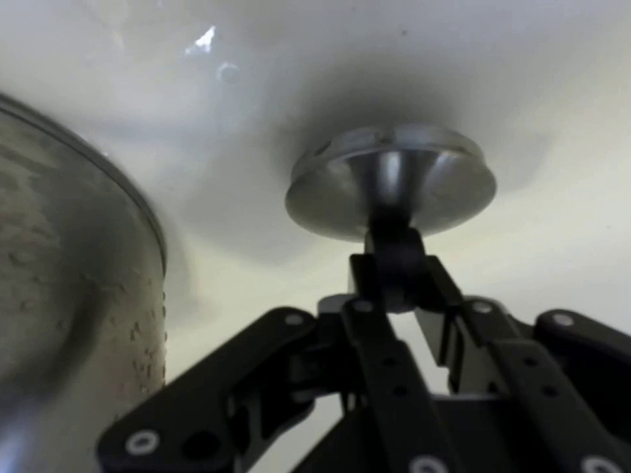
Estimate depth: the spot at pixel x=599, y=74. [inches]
The spot at pixel x=599, y=74 sits about 6.5 in away.
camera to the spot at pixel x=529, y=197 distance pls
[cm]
Looks like 21.6 cm.
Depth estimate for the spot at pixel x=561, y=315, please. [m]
The spot at pixel x=561, y=315 sits about 0.122 m away.
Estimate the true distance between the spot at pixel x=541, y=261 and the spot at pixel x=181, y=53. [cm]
About 21.5 cm, straight-line.
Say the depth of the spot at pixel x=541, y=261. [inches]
About 10.4 in from the camera.
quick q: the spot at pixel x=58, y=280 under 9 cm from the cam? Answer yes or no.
no
